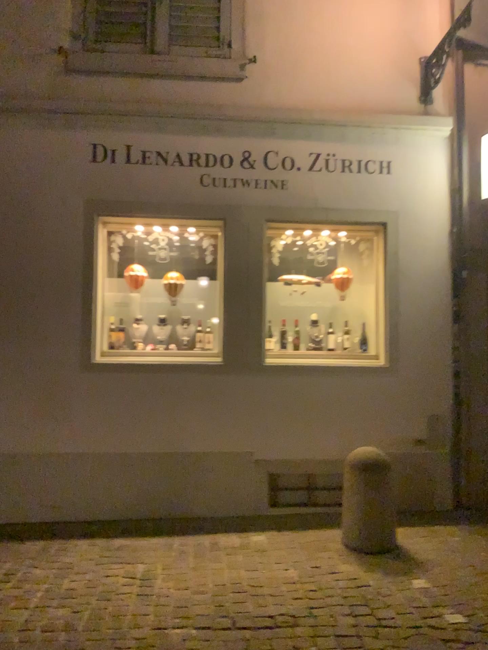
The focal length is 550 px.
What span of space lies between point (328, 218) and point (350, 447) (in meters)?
1.98

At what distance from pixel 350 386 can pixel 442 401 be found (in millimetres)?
794

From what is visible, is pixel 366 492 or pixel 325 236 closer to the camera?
pixel 366 492

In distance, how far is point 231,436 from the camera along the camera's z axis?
458 centimetres

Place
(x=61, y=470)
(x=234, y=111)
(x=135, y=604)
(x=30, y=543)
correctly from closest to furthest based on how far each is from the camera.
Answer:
(x=135, y=604)
(x=30, y=543)
(x=61, y=470)
(x=234, y=111)

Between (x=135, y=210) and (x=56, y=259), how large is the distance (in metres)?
0.77

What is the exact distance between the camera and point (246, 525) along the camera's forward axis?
4250 mm

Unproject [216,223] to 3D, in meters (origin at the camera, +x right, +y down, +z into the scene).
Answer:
(-0.23, -0.82, 4.74)

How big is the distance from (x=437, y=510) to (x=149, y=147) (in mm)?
3922

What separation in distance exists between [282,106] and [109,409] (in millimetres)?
2993

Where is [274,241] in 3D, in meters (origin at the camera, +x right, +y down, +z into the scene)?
(0.27, -0.66, 4.70)

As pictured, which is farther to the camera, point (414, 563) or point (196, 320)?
point (196, 320)

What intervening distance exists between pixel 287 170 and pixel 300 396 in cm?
195

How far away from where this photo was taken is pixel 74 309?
455 cm

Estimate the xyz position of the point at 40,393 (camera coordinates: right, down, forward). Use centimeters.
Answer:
(-167, 62, 450)

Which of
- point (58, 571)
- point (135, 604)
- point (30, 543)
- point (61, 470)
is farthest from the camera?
point (61, 470)

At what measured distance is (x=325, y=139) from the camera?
4.79 metres

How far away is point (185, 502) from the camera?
4535 millimetres

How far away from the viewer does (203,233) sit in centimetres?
483

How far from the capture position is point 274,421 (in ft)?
15.1

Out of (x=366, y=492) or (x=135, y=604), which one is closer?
(x=135, y=604)

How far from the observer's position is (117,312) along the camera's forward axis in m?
4.88

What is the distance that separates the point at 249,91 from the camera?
4703mm
